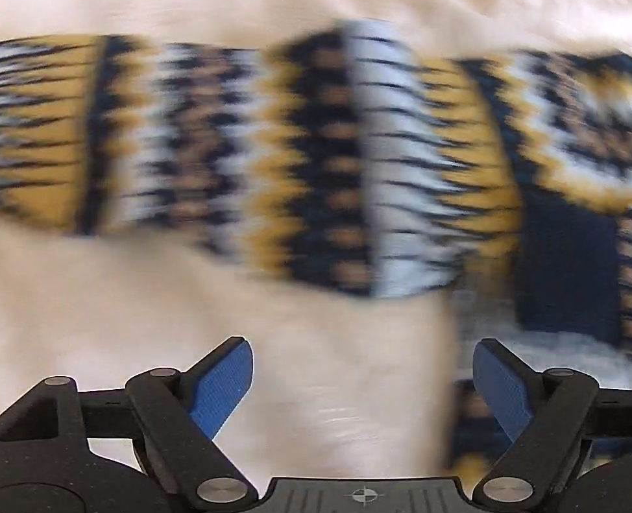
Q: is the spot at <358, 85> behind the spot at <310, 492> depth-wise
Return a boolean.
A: True
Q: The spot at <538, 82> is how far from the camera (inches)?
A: 10.2 inches
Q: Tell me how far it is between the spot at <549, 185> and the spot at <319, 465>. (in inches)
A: 7.1 inches
